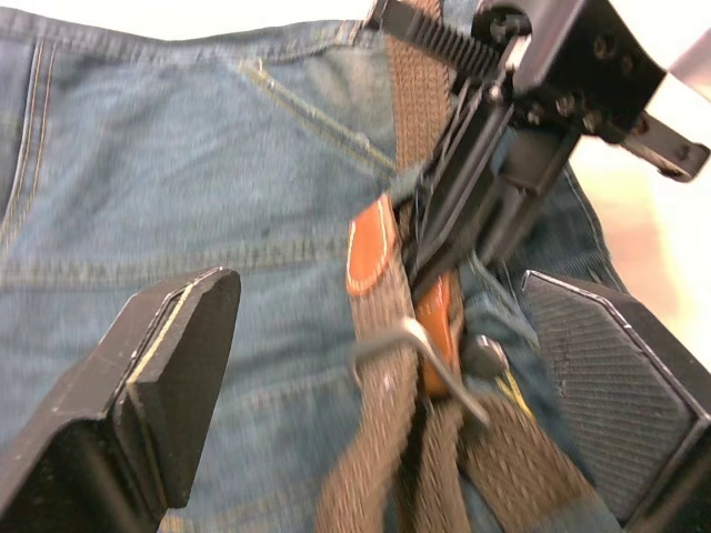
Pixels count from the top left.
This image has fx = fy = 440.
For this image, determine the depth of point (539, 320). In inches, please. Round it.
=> It's roughly 4 inches from the lens.
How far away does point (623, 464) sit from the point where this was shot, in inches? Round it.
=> About 3 inches.
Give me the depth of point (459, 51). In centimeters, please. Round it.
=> It's about 15 centimeters away.
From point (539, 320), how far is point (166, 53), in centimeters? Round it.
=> They're about 28 centimeters apart.
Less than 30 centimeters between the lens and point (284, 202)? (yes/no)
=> Yes
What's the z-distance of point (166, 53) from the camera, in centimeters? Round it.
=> That's 27 centimeters.
